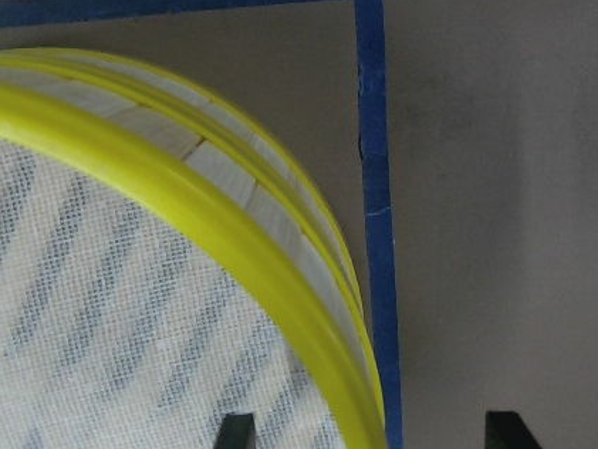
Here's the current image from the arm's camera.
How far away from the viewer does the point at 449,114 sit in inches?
Estimated at 9.4 in.
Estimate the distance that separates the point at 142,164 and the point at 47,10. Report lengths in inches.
My estimate is 5.4 in.
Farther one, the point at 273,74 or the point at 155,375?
It's the point at 273,74.
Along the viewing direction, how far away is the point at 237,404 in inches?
Roughly 6.9 in from the viewpoint.
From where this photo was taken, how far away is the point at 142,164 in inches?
The camera is 4.9 in from the point at 142,164.
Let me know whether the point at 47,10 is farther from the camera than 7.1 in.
yes
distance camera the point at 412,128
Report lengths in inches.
I'd estimate 9.5 in.
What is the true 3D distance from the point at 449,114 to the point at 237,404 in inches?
5.1 in
